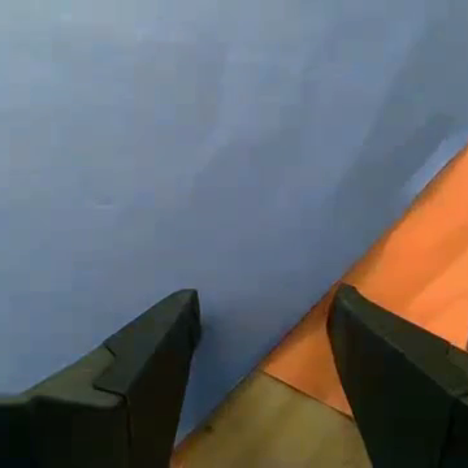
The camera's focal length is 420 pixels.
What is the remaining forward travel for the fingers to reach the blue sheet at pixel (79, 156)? 1.2 in.
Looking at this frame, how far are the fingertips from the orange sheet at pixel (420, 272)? 1.7 in.
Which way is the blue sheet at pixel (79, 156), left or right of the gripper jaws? Left.
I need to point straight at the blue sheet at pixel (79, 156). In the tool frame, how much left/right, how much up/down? Left by 2.1 in; up by 1.4 in.
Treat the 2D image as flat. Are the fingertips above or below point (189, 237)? Below.
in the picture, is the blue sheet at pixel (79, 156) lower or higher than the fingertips Higher.
